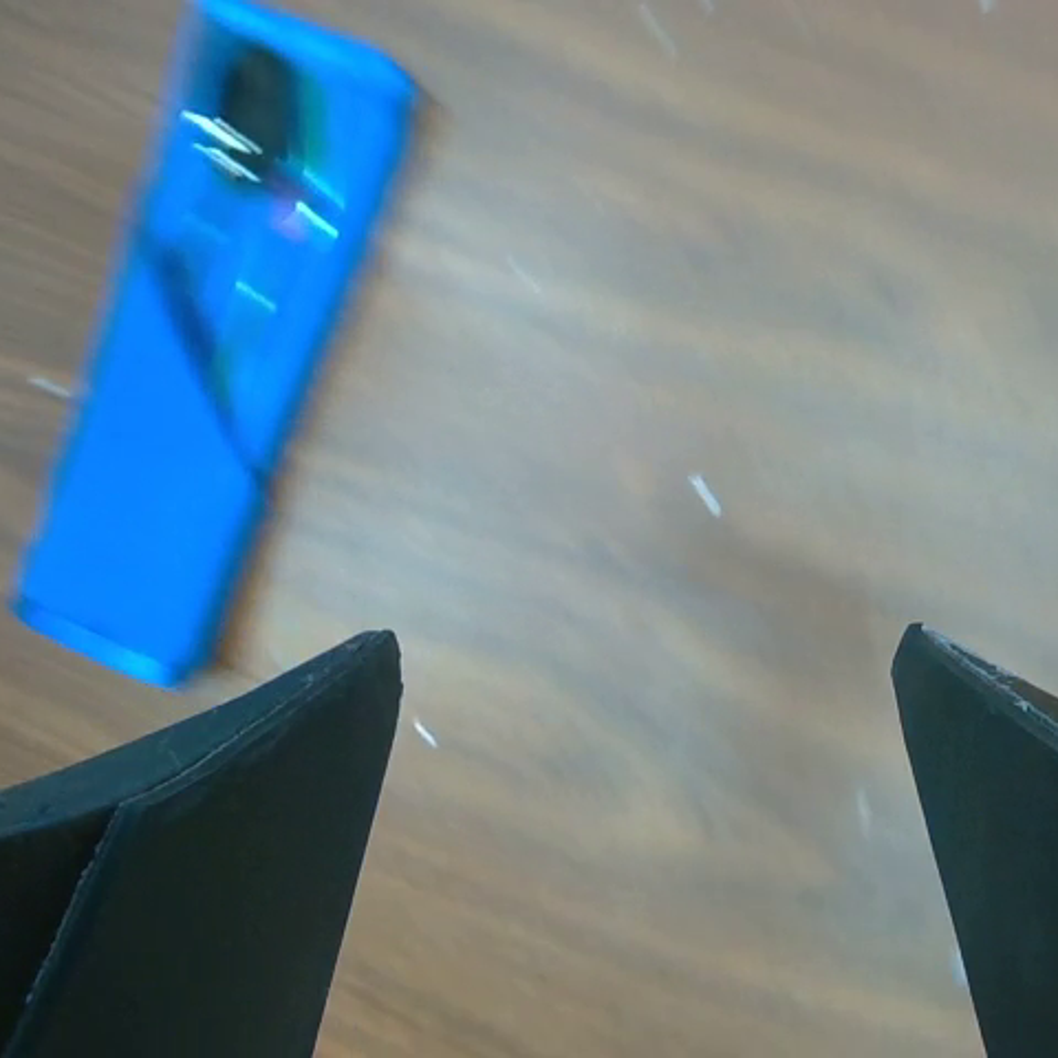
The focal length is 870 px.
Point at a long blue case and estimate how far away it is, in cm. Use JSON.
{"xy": [289, 120], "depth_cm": 30.8}
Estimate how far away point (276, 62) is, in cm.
30.6
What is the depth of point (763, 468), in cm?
30.1
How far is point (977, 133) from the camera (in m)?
0.284
